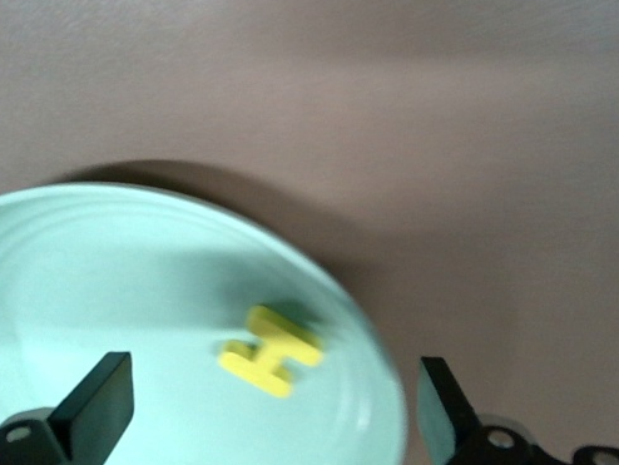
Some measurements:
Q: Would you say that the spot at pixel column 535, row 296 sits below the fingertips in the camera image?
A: No.
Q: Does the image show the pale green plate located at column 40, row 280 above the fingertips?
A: Yes.
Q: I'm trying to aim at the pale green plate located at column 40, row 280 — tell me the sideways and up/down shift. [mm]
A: Shift it 94 mm left and 28 mm up.
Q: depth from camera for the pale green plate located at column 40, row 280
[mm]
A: Its depth is about 189 mm.
